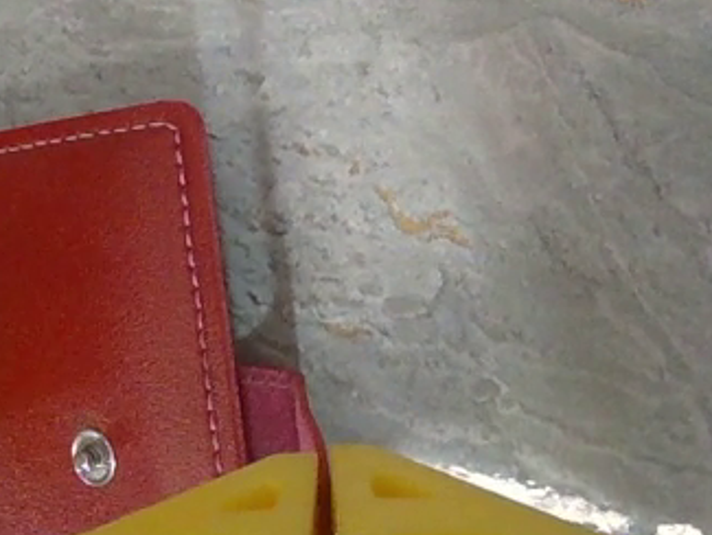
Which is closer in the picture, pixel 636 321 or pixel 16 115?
pixel 636 321

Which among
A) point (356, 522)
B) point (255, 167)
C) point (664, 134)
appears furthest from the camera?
point (255, 167)

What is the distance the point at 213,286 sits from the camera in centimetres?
12.7

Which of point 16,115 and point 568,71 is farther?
point 16,115

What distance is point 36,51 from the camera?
151mm

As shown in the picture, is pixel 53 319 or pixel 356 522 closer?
pixel 356 522

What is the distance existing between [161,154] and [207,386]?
0.03m

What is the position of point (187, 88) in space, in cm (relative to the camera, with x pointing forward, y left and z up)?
(14.2, 2.9, 3.0)

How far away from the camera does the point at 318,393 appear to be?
0.14 m

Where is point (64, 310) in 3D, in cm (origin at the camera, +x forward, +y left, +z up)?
(13.6, 4.7, -0.7)

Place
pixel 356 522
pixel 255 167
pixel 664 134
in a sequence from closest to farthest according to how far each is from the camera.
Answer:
pixel 356 522, pixel 664 134, pixel 255 167

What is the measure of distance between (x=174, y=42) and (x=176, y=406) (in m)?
0.06

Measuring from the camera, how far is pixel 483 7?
4.92 inches

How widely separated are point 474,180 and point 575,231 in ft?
0.05

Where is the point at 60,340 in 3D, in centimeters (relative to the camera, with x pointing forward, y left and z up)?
(13.7, 4.7, -1.2)

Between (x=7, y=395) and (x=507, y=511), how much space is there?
0.10m

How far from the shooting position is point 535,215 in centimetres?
12.8

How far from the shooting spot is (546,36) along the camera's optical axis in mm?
123

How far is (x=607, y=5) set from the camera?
0.12 m

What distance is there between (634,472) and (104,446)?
3.08 inches

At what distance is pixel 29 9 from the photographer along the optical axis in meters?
0.15

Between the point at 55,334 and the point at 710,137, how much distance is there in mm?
103

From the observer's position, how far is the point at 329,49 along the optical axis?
0.13 metres
